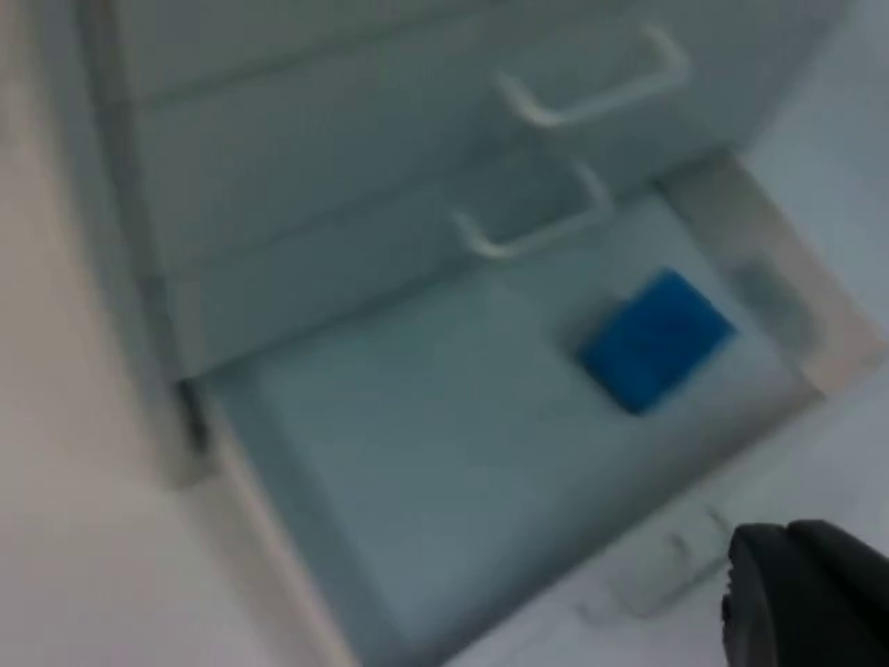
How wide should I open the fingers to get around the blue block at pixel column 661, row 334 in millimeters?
49 millimetres.
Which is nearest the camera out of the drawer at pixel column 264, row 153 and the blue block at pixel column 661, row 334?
The drawer.
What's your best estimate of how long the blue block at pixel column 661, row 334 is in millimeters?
74 millimetres.
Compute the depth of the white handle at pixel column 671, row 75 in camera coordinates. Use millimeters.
360 millimetres.
